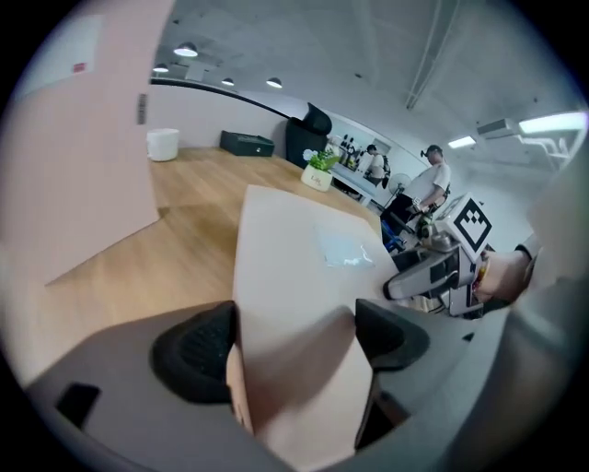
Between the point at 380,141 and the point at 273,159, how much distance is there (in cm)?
510.0

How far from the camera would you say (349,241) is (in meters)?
0.153

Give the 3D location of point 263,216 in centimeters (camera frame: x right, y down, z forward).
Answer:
(-2.9, -1.7, 12.8)

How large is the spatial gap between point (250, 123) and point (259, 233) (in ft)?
2.505

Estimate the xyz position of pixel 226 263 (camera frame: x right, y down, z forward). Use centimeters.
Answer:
(-9.2, 3.9, 17.5)

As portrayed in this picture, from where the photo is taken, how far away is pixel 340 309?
0.329 ft

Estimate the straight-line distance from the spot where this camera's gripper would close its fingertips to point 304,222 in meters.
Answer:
0.073

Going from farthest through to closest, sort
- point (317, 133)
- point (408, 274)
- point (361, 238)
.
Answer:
point (317, 133) > point (361, 238) > point (408, 274)

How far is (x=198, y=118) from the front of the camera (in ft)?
1.233

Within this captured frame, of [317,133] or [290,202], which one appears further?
[317,133]

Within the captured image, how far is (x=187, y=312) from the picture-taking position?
0.057m

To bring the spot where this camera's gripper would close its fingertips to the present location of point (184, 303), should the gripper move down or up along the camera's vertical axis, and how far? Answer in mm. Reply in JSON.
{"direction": "down", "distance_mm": 22}

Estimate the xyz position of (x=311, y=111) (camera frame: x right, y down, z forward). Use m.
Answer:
(0.110, -0.801, 0.724)

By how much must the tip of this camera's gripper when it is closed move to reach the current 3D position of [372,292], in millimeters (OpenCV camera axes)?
(69, 5, 11)

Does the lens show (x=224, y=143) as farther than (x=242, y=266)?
Yes

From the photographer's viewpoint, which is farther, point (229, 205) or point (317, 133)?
point (317, 133)

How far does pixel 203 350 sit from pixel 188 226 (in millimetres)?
199

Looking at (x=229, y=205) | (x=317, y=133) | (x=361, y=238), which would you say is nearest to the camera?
(x=361, y=238)

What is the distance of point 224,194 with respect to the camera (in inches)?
11.24

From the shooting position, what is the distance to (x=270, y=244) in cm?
11.2

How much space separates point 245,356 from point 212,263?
0.447 ft

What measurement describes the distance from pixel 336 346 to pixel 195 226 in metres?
0.240

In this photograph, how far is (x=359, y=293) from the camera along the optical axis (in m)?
0.115

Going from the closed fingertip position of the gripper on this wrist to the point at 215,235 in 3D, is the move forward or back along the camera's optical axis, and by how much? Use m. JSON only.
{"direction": "forward", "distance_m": 0.090}

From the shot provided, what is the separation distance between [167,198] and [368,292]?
354 millimetres

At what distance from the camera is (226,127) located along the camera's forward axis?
0.505m

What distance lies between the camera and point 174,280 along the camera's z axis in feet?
0.418
